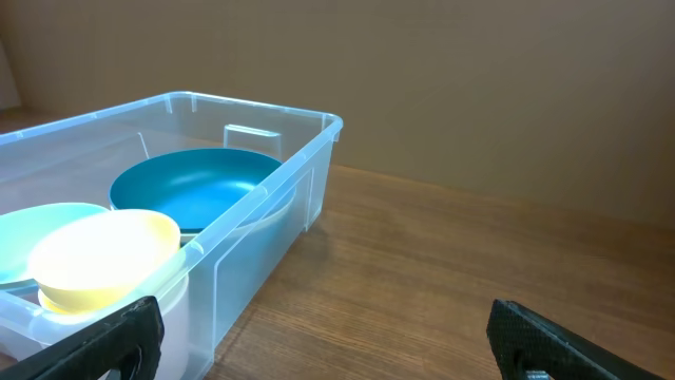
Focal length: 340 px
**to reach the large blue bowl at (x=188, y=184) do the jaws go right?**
Nope.

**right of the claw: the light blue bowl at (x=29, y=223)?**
Nope.

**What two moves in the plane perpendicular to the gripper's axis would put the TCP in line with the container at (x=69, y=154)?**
Left 11.4 inches and down 1.9 inches.

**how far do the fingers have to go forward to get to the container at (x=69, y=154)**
Approx. 10.9 inches.

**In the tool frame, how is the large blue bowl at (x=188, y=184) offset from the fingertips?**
Left 7.7 inches, down 4.4 inches and forward 13.4 inches.

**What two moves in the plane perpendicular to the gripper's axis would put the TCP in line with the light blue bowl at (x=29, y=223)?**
Left 11.3 inches and down 3.5 inches.

